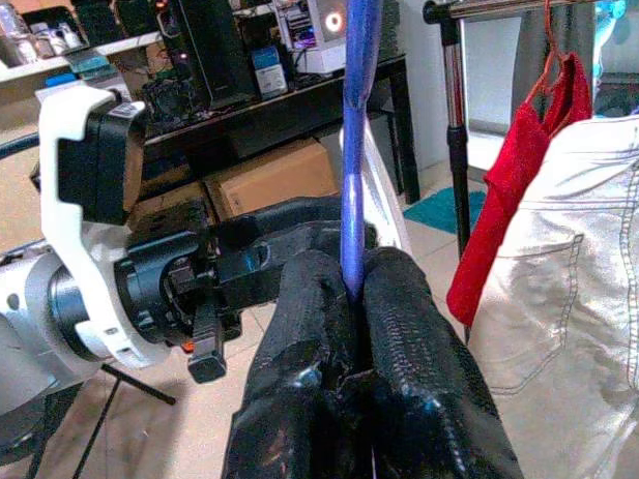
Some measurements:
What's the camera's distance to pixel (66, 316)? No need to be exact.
Depth: 7 in.
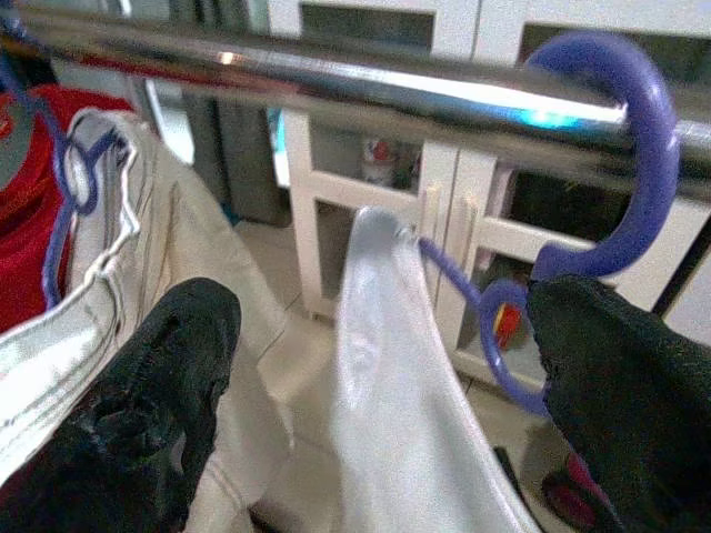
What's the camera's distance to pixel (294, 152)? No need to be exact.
Depth: 35 in.
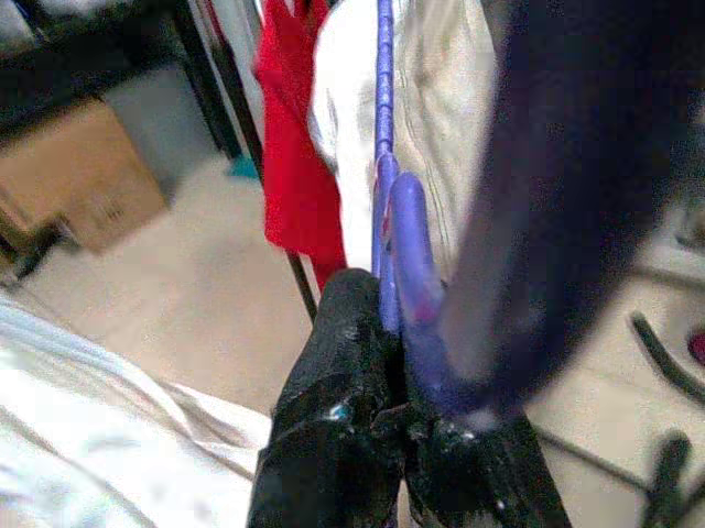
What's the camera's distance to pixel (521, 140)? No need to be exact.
Depth: 2 in.
